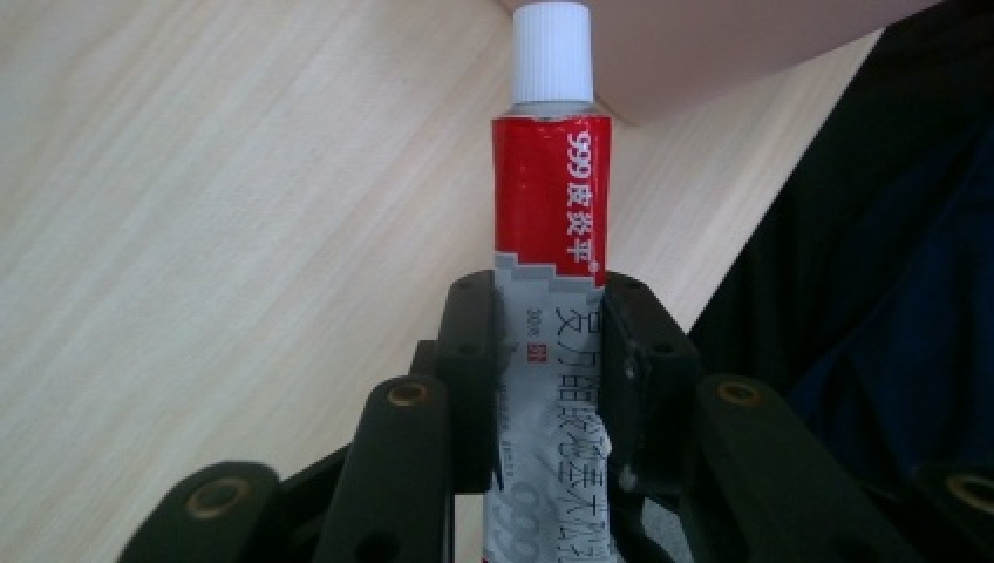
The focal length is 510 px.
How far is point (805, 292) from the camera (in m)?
0.34
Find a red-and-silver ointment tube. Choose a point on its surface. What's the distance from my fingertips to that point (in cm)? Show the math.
Where the fingertips would meet: at (540, 315), depth ≈ 11.4 cm
Red-and-silver ointment tube: at (547, 510), depth ≈ 9.5 cm
Ahead = object depth - fingertip depth = 9.5 - 11.4 = -1.9 cm
Right of the fingertips ≈ 0.0 cm
Down from the fingertips ≈ 3.5 cm
Distance = √(ahead² + right² + down²) = √((-1.9)² + 0.0² + 3.5²) = 4.0 cm
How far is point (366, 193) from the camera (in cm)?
19.1
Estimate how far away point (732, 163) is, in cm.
23.6
